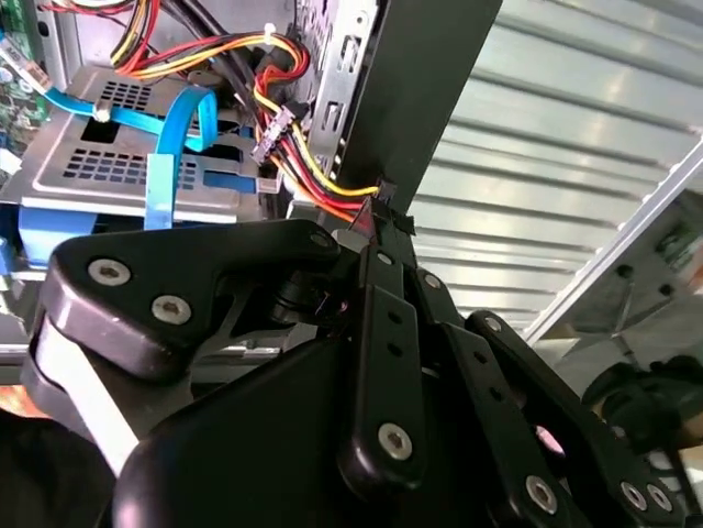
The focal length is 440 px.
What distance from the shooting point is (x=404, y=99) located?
0.493 feet

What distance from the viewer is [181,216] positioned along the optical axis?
0.657 ft

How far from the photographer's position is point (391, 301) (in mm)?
99

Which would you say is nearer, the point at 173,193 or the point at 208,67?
the point at 173,193

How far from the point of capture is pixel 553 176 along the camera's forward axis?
42.6 centimetres

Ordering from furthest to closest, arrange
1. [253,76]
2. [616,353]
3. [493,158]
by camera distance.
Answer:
[616,353]
[493,158]
[253,76]

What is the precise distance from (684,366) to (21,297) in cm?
235.7

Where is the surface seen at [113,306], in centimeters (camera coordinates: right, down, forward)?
(-3.7, 0.7, 6.7)

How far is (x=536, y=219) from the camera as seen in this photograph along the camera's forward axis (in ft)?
1.527

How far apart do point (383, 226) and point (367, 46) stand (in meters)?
0.058

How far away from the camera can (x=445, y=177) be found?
0.404 metres

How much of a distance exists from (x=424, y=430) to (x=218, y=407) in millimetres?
33

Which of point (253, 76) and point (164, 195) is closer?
point (164, 195)

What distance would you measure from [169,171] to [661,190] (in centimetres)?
51.7

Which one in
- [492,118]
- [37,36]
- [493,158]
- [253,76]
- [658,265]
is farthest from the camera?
[658,265]

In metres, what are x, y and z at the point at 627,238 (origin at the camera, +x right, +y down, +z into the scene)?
(0.332, -0.028, 0.515)

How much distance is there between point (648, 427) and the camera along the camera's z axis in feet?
5.963

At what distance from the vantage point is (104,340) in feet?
0.220

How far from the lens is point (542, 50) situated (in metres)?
0.328

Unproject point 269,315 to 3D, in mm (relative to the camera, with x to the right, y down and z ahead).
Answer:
(-20, 13, 109)

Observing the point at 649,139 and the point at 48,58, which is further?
the point at 649,139

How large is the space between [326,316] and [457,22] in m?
0.100

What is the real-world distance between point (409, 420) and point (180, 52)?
0.727ft
